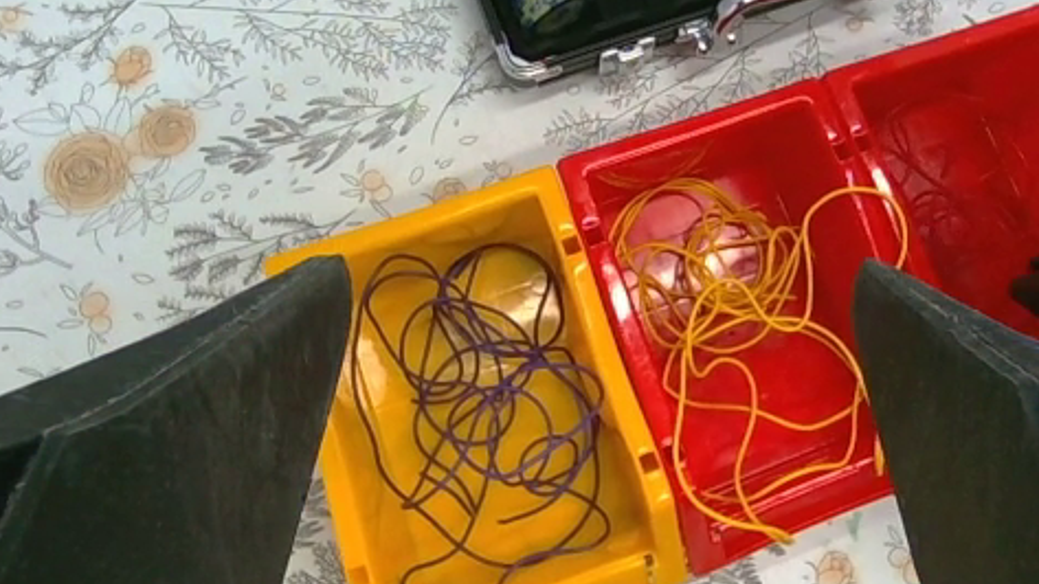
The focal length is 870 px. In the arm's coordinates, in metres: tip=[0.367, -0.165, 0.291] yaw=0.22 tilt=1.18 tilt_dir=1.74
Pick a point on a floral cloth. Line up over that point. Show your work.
Floral cloth: pixel (209, 58)
Where the gripper would land: (552, 373)
Error right in the picture ≈ -0.173 m
Error up in the picture ≈ 0.157 m
Picture right, in the arm's axes = (cos(yaw), sin(yaw)) = (cos(0.22), sin(0.22)) = (0.976, 0.218)
Picture up, in the arm's axes = (-sin(yaw), cos(yaw)) = (-0.218, 0.976)
Move = error right × picture right + error up × picture up = -0.173 × (0.976, 0.218) + 0.157 × (-0.218, 0.976) = (-0.203, 0.116) m
Goal = tip + move = (0.367, -0.165) + (-0.203, 0.116) = (0.164, -0.049) m
Length of the move = √((-0.203)² + 0.116²) = 0.234 m
Lined up already (within 0.02 m)? 0.234 ≥ 0.02, so no
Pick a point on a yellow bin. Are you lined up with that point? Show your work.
Yellow bin: pixel (385, 536)
Where the gripper would land: (552, 373)
Error right in the picture ≈ -0.062 m
Error up in the picture ≈ -0.063 m
Picture right, in the arm's axes = (cos(yaw), sin(yaw)) = (cos(0.22), sin(0.22)) = (0.976, 0.218)
Picture up, in the arm's axes = (-sin(yaw), cos(yaw)) = (-0.218, 0.976)
Move = error right × picture right + error up × picture up = -0.062 × (0.976, 0.218) + (-0.063) × (-0.218, 0.976) = (-0.047, -0.075) m
Goal = tip + move = (0.367, -0.165) + (-0.047, -0.075) = (0.320, -0.240) m
Length of the move = √((-0.047)² + (-0.075)²) = 0.089 m
Lined up (within 0.02 m)? 0.089 ≥ 0.02, so no
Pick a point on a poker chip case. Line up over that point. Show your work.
Poker chip case: pixel (649, 5)
Where the gripper would land: (552, 373)
Error right in the picture ≈ 0.046 m
Error up in the picture ≈ 0.184 m
Picture right, in the arm's axes = (cos(yaw), sin(yaw)) = (cos(0.22), sin(0.22)) = (0.976, 0.218)
Picture up, in the arm's axes = (-sin(yaw), cos(yaw)) = (-0.218, 0.976)
Move = error right × picture right + error up × picture up = 0.046 × (0.976, 0.218) + 0.184 × (-0.218, 0.976) = (0.005, 0.190) m
Goal = tip + move = (0.367, -0.165) + (0.005, 0.190) = (0.372, 0.025) m
Length of the move = √(0.005² + 0.190²) = 0.190 m
Lined up already (within 0.02 m)? 0.190 ≥ 0.02, so no
